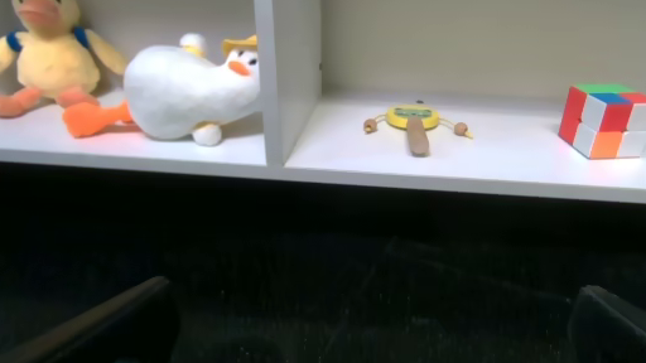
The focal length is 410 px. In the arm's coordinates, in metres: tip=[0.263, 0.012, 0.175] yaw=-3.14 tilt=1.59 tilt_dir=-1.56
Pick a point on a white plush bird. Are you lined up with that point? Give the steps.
White plush bird: pixel (191, 95)
Where the gripper would land if lowered vertically: below the image
Offset right in the image ≈ -0.146 m
Offset up in the image ≈ 0.226 m
Image right, in the arm's axes = (cos(yaw), sin(yaw)) = (cos(-3.14), sin(-3.14)) = (-1.000, -0.002)
Image up, in the arm's axes = (-sin(yaw), cos(yaw)) = (0.002, -1.000)
Move = offset right * image right + offset up * image up = -0.146 * (-1.000, -0.002) + 0.226 * (0.002, -1.000) = (0.146, -0.226) m
New position = tip + move = (0.263, 0.012) + (0.146, -0.226) = (0.409, -0.214) m
Distance to move = sqrt(0.146^2 + (-0.226)^2) = 0.269 m
Lined up (within 0.02 m)? 0.269 >= 0.02, so no
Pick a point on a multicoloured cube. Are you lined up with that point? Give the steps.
Multicoloured cube: pixel (611, 114)
Where the gripper would land if lowered vertically: below the image
Offset right in the image ≈ 0.184 m
Offset up in the image ≈ 0.240 m
Image right, in the arm's axes = (cos(yaw), sin(yaw)) = (cos(-3.14), sin(-3.14)) = (-1.000, -0.002)
Image up, in the arm's axes = (-sin(yaw), cos(yaw)) = (0.002, -1.000)
Move = offset right * image right + offset up * image up = 0.184 * (-1.000, -0.002) + 0.240 * (0.002, -1.000) = (-0.184, -0.240) m
New position = tip + move = (0.263, 0.012) + (-0.184, -0.240) = (0.079, -0.228) m
Distance to move = sqrt((-0.184)^2 + (-0.240)^2) = 0.302 m
Lined up (within 0.02 m)? 0.302 >= 0.02, so no
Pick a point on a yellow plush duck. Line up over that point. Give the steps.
Yellow plush duck: pixel (58, 73)
Where the gripper would land if lowered vertically: below the image
Offset right in the image ≈ -0.308 m
Offset up in the image ≈ 0.303 m
Image right, in the arm's axes = (cos(yaw), sin(yaw)) = (cos(-3.14), sin(-3.14)) = (-1.000, -0.002)
Image up, in the arm's axes = (-sin(yaw), cos(yaw)) = (0.002, -1.000)
Move = offset right * image right + offset up * image up = -0.308 * (-1.000, -0.002) + 0.303 * (0.002, -1.000) = (0.309, -0.302) m
New position = tip + move = (0.263, 0.012) + (0.309, -0.302) = (0.572, -0.290) m
Distance to move = sqrt(0.309^2 + (-0.302)^2) = 0.432 m
Lined up to begin with (within 0.02 m)? 0.432 >= 0.02, so no
